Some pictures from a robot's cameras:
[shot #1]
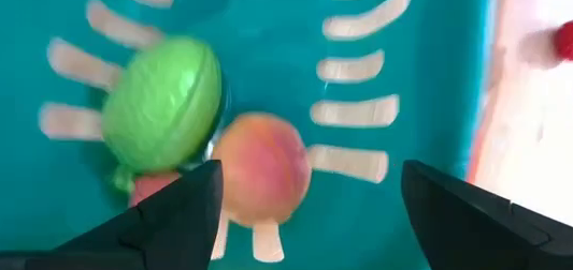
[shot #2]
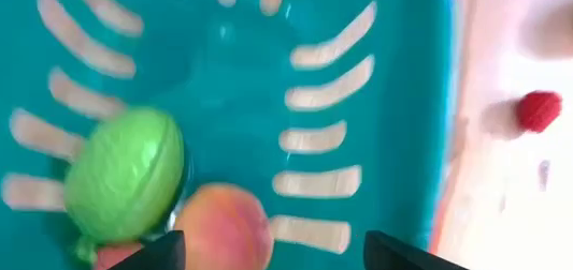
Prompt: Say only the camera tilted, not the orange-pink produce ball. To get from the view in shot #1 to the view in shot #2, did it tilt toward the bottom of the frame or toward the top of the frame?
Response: Toward the top of the frame

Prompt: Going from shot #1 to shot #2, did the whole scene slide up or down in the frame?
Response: Down

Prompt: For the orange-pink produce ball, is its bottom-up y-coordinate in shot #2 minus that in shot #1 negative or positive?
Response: Negative

